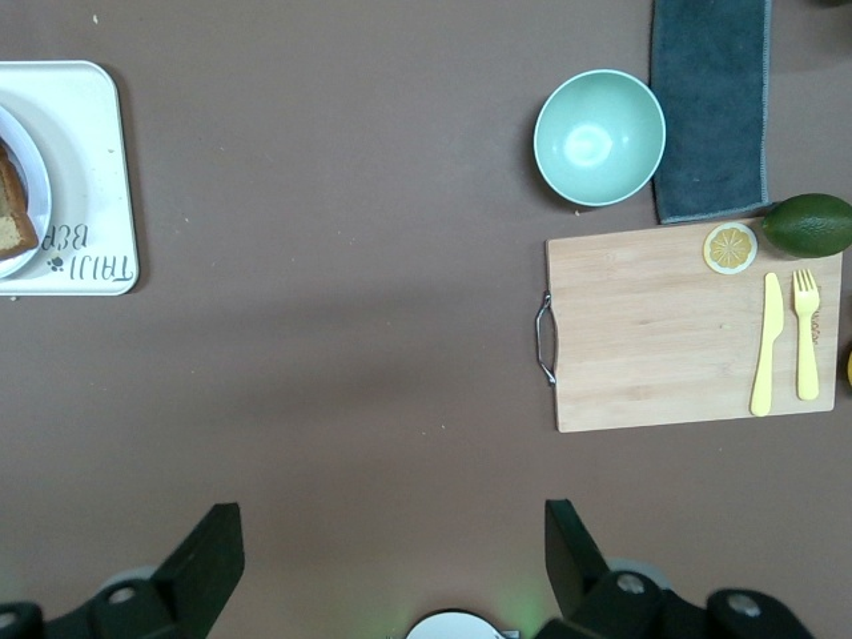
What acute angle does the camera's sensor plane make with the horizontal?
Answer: 12 degrees.
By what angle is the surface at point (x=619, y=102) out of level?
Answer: 38 degrees.
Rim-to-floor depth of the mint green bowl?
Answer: 35 millimetres.
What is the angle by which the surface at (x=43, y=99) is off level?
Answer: 1 degree.
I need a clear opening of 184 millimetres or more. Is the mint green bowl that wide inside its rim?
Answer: No.
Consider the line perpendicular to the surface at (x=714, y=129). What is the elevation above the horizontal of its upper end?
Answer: 89 degrees.
